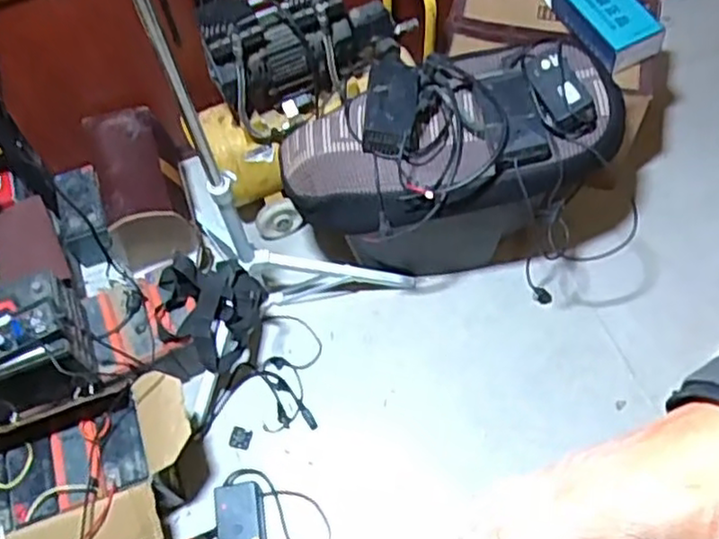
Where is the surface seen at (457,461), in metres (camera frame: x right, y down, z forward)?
(0.185, 0.360, 1.339)

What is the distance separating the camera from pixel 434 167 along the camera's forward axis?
4.037 feet

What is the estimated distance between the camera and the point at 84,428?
1.19 meters

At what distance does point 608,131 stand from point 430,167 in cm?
31.2

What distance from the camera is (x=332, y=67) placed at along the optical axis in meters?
1.32

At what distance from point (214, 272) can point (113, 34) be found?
1.508 ft

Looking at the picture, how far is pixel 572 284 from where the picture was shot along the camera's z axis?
4.917 ft

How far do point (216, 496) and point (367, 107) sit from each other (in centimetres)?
73.3

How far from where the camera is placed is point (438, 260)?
152.3cm

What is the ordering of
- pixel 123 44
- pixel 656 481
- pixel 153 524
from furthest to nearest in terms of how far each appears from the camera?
pixel 123 44, pixel 153 524, pixel 656 481

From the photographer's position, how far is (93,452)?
1.18 m

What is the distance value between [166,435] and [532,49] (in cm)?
91.5

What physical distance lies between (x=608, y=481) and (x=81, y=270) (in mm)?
1392

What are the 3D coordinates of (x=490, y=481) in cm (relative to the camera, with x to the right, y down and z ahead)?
(24.0, 39.0, 131.0)

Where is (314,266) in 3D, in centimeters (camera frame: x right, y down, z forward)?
(-9.0, -0.6, 140.9)

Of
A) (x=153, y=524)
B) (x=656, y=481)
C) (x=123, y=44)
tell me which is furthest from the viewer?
(x=123, y=44)

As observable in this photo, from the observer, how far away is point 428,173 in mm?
1224

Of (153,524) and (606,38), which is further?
(606,38)

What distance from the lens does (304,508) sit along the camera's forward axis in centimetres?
131.7

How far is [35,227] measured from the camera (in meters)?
1.42

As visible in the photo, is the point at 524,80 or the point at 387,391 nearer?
the point at 524,80

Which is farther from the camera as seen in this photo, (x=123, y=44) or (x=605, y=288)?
(x=605, y=288)

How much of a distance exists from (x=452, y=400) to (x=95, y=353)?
0.67m
